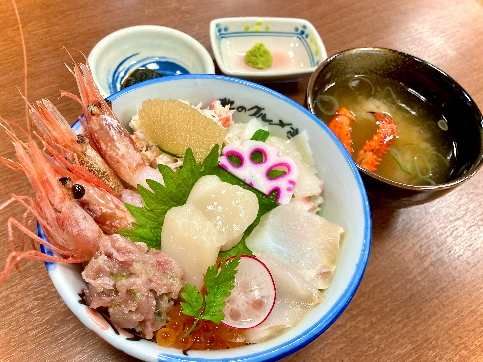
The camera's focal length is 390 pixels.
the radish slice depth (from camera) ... 17.2cm
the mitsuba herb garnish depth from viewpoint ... 16.6cm
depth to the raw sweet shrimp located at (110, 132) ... 20.7cm
